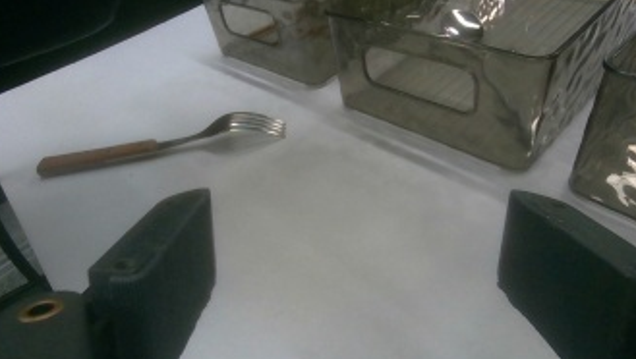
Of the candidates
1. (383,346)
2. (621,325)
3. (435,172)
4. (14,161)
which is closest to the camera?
(621,325)

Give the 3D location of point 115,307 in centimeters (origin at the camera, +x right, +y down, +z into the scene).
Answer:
(-3.1, 2.0, 6.4)

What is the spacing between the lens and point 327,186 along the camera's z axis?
27.3cm

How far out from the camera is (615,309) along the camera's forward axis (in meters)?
0.069

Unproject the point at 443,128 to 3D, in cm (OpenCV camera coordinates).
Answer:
(8.0, -3.3, 27.0)

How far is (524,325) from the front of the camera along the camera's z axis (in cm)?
18.5

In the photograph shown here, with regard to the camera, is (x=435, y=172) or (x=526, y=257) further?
(x=435, y=172)

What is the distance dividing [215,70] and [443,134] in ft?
0.824

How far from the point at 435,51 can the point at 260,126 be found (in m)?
0.147

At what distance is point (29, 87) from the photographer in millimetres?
470

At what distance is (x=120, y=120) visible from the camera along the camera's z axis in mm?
384

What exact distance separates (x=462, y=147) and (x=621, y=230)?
0.313 ft

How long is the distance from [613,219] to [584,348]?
175mm

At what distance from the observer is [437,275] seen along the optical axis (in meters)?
0.211

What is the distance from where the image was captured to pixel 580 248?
0.076m

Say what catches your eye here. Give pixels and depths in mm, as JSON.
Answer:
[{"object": "wood-handled fork", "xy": [163, 145], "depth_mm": 333}]

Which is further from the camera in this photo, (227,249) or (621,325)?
(227,249)

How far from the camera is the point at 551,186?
0.240 meters
